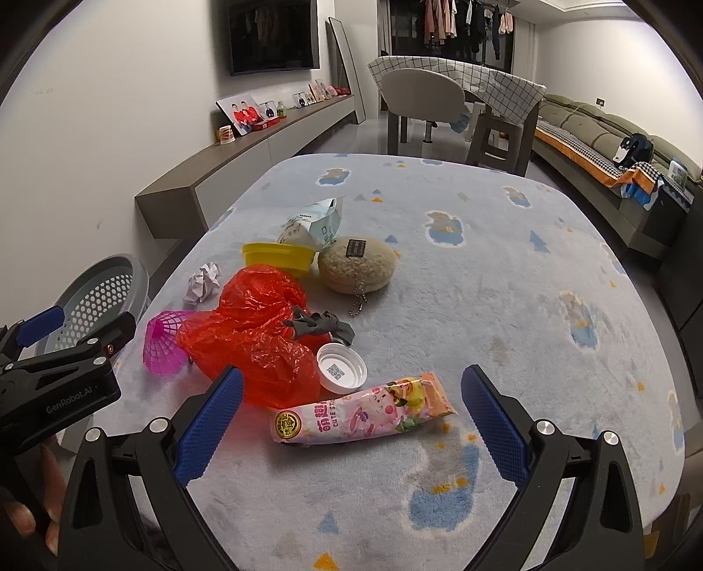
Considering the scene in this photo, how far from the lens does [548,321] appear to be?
233 mm

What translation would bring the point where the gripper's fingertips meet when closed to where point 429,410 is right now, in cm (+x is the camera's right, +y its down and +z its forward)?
(5.2, 4.0, 4.3)

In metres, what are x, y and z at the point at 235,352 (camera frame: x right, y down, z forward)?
(-0.068, 0.030, 0.145)

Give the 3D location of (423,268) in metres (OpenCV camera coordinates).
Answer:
(0.078, -0.035, 0.290)

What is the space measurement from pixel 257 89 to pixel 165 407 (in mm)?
1819

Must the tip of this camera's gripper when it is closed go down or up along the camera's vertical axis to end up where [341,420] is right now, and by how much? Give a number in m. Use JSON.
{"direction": "down", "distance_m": 0.040}

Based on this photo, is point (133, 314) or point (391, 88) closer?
point (133, 314)

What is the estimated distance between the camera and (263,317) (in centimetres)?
19.5

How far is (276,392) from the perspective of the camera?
161 millimetres

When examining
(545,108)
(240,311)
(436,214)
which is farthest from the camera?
(545,108)

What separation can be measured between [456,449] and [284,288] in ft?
0.597

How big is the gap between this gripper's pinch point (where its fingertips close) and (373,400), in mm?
52

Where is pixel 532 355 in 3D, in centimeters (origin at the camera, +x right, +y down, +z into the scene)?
(16.7, 5.2, 20.8)

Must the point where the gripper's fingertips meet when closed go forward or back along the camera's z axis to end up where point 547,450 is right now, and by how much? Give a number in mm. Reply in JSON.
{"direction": "back", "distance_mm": 77}

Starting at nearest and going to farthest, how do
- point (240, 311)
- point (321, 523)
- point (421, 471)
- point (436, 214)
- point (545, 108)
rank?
point (321, 523) → point (421, 471) → point (240, 311) → point (436, 214) → point (545, 108)

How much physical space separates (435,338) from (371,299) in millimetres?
72

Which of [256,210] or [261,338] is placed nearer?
[261,338]

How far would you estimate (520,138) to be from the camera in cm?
112.5

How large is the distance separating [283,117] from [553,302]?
5.428 feet

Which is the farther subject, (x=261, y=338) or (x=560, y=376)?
(x=560, y=376)

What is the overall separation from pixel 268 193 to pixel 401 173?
251 mm

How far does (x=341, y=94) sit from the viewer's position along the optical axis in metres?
2.258

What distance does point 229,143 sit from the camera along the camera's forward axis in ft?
3.226

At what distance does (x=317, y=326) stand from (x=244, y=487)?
0.444 ft

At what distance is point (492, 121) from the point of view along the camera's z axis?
45.67 inches

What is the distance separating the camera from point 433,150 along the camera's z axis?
2067mm

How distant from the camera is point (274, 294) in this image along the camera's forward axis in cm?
20.2
